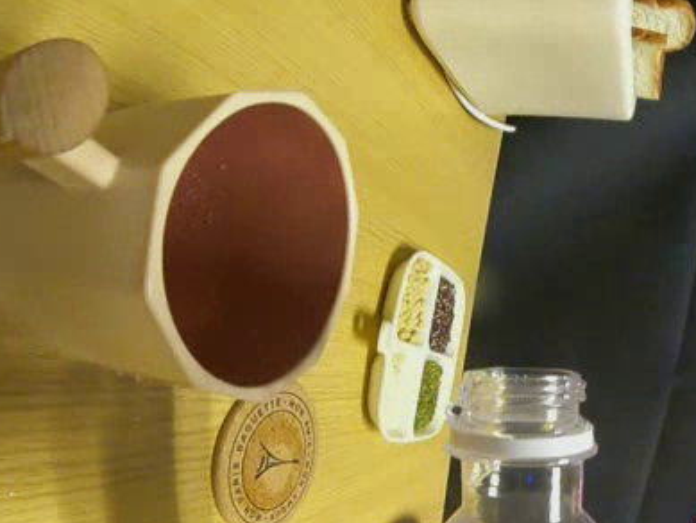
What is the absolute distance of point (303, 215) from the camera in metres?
0.154

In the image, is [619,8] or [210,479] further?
[619,8]

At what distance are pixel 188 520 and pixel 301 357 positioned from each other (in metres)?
0.136

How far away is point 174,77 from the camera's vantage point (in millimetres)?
218

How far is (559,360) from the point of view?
0.657 m

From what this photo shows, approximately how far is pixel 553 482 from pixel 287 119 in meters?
0.106

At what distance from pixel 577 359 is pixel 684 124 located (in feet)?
1.219

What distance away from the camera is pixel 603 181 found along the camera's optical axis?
66.8 cm

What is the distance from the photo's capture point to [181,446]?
222 mm

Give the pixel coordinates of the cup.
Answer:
(176,235)

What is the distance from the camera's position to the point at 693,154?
2.052 feet

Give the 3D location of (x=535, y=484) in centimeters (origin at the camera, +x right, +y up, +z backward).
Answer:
(3.5, -4.9, -10.1)

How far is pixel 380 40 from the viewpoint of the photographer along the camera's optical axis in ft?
1.246

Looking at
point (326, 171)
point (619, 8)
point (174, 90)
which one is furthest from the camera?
point (619, 8)

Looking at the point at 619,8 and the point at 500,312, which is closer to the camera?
the point at 619,8

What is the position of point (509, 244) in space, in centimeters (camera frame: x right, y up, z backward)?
(19.6, 2.6, -70.5)

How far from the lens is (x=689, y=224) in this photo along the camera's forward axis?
2.019ft

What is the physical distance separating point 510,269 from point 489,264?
2.8 cm

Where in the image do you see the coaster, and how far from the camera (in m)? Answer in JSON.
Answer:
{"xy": [263, 461], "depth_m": 0.269}
